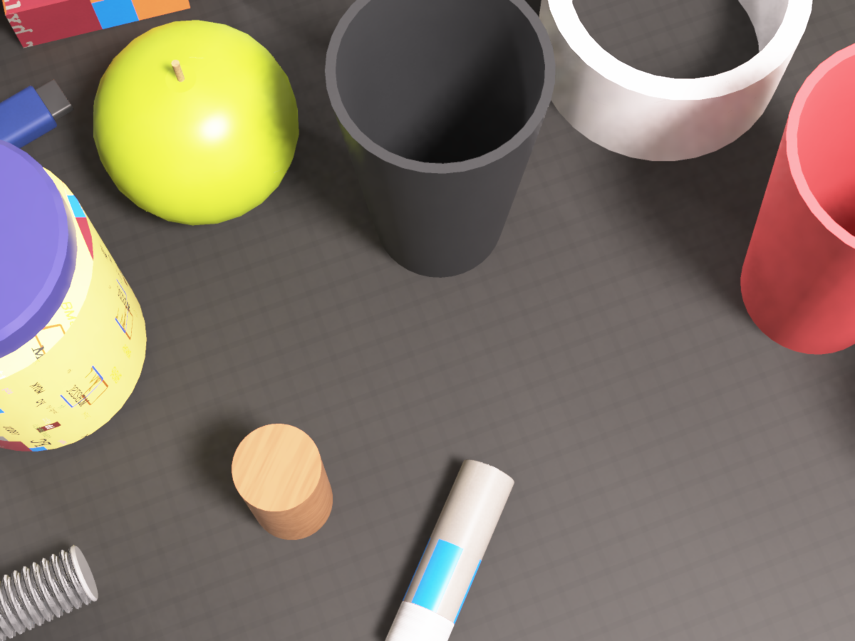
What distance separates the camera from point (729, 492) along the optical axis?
47.5 centimetres

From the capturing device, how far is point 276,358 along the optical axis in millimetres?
490

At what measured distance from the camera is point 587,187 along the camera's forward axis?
0.510 metres

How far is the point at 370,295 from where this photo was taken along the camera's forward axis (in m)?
0.497

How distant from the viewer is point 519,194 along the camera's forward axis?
50.9 centimetres

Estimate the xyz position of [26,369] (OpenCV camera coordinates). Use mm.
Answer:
(-115, 14, 402)

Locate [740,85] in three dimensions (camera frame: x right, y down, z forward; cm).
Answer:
(10.4, -7.8, 46.9)

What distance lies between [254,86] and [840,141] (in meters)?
0.189

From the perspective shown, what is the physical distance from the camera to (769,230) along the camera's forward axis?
1.414ft

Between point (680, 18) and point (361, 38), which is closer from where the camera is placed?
point (361, 38)

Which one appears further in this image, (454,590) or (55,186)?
(454,590)

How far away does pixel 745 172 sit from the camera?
512mm

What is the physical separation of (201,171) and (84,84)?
0.096 meters

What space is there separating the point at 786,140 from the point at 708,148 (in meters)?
0.119

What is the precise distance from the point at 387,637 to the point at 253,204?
151 mm

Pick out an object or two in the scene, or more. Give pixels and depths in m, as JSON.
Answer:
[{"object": "cylinder", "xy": [283, 481], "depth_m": 0.425}]

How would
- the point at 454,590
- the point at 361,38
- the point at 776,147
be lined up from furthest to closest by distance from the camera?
the point at 776,147
the point at 454,590
the point at 361,38

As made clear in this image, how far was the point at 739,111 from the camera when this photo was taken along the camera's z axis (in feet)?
1.601
